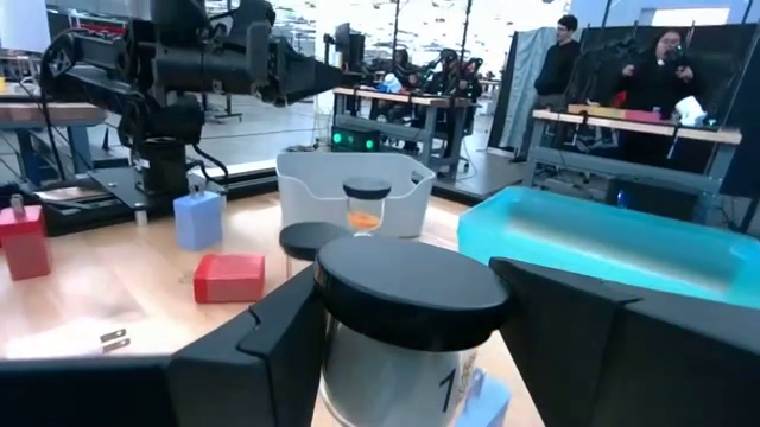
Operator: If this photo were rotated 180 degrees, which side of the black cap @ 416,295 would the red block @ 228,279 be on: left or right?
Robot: Right
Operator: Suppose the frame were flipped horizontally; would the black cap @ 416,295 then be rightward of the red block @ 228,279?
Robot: No
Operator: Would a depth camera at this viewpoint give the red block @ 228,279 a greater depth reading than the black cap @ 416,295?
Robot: Yes
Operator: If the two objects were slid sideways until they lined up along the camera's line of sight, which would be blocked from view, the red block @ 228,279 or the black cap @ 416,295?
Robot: The red block
